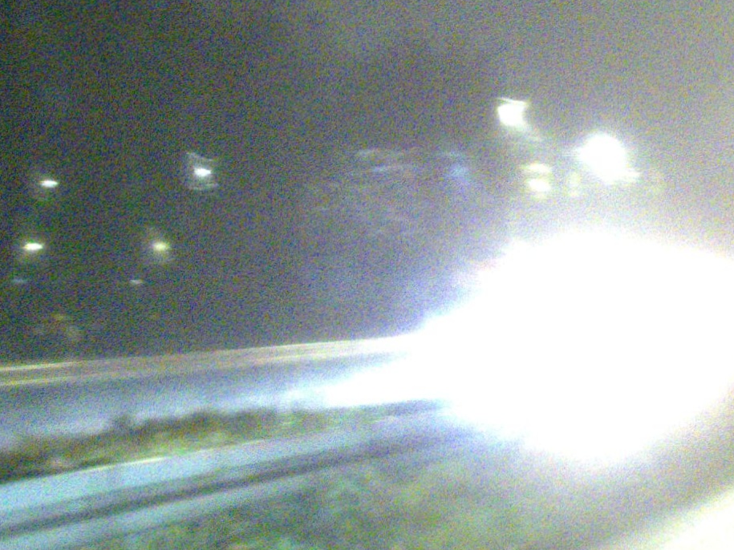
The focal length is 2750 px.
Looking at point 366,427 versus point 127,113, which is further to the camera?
point 366,427

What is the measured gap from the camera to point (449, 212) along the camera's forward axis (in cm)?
6247

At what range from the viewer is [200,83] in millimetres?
8772

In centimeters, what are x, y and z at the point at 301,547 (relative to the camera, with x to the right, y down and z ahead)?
(-31, 128, 1303)

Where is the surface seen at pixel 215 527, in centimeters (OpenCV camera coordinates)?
(-68, 113, 1233)

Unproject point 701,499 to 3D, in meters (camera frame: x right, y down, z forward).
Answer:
(2.29, 1.53, 18.74)

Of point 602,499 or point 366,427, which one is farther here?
point 602,499

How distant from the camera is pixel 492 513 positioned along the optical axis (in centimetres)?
1623

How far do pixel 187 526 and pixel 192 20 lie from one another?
3480 mm

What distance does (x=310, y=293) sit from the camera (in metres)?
61.5

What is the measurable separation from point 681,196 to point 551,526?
21479 millimetres

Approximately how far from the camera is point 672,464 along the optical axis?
21.6m

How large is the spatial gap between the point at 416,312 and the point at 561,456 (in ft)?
140

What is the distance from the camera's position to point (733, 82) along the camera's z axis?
37.2m

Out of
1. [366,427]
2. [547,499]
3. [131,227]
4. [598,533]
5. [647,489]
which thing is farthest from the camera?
[647,489]

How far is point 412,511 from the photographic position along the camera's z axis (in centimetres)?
1533

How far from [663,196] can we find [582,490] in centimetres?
1910

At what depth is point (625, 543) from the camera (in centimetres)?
1573

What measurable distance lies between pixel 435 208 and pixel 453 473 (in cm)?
4419

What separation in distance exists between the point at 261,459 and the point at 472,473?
608 cm

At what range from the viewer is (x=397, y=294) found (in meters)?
61.7

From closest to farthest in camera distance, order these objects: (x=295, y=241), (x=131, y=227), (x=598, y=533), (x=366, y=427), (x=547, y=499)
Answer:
(x=131, y=227)
(x=366, y=427)
(x=598, y=533)
(x=547, y=499)
(x=295, y=241)

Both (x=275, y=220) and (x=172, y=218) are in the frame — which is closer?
(x=172, y=218)
